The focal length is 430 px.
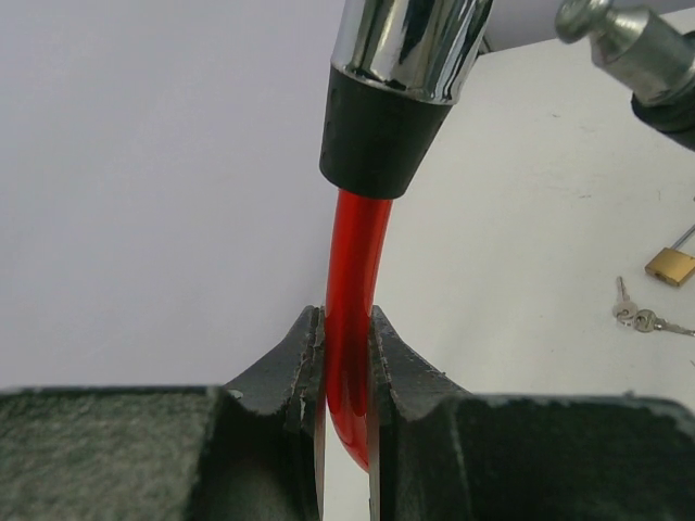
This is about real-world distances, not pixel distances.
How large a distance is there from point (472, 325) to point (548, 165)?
0.735 feet

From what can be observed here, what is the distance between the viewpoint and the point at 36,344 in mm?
444

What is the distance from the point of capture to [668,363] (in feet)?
1.113

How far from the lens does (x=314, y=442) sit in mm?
82

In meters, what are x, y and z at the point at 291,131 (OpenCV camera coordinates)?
(-0.078, -0.183, 0.585)

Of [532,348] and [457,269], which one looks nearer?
[532,348]

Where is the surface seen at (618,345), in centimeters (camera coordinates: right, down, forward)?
(23.6, 7.1, 36.8)

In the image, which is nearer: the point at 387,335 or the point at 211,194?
the point at 387,335

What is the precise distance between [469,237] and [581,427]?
52.6 cm

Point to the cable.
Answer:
(348, 358)

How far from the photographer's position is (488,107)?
65.1 cm

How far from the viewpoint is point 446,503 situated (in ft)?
0.121

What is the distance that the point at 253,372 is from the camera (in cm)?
8.8

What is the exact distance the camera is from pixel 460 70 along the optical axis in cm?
7.9

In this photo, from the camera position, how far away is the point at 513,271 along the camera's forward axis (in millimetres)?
473

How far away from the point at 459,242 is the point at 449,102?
0.476m

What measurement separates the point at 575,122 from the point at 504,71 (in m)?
0.198

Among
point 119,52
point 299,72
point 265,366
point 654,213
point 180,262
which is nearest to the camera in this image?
point 265,366
